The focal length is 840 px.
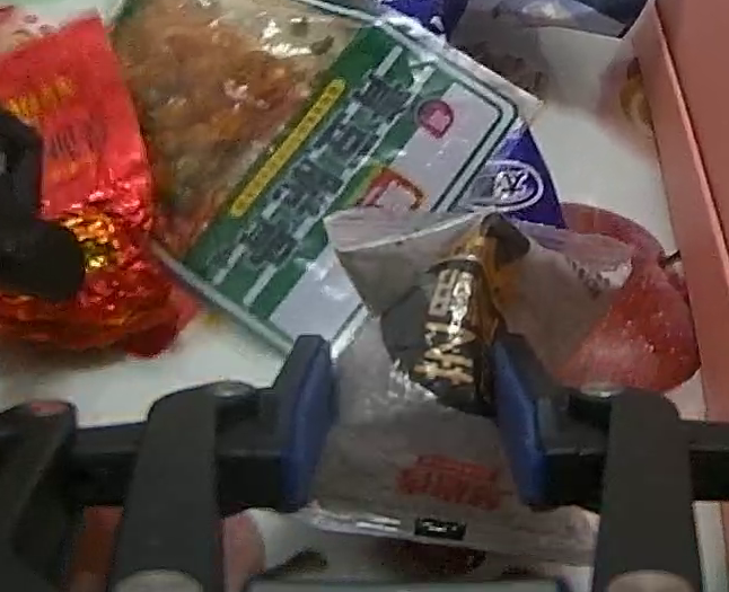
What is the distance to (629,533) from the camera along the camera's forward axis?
2.72 inches

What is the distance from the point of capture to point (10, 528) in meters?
0.068

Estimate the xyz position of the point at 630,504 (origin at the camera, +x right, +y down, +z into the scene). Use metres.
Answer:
(0.024, 0.020, 0.073)

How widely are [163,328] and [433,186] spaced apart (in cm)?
8.5

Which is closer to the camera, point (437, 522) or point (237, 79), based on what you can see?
point (437, 522)

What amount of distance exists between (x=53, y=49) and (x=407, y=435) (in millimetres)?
186

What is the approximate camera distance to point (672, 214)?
26.9 centimetres

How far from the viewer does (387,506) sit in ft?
0.454

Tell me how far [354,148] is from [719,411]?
12.5 cm

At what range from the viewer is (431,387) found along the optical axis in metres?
0.131

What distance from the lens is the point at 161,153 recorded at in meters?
0.238

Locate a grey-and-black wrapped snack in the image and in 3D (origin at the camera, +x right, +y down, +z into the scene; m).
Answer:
(459, 311), at (0.015, 0.003, 0.136)

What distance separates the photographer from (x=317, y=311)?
8.72 inches

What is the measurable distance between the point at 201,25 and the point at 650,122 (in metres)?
0.173

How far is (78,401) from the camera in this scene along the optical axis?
20.4 centimetres

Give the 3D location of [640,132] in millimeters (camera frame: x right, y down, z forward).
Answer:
(106, -61, 305)

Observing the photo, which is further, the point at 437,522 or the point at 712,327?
the point at 712,327

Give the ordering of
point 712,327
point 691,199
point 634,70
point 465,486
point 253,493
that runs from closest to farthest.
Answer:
1. point 253,493
2. point 465,486
3. point 712,327
4. point 691,199
5. point 634,70
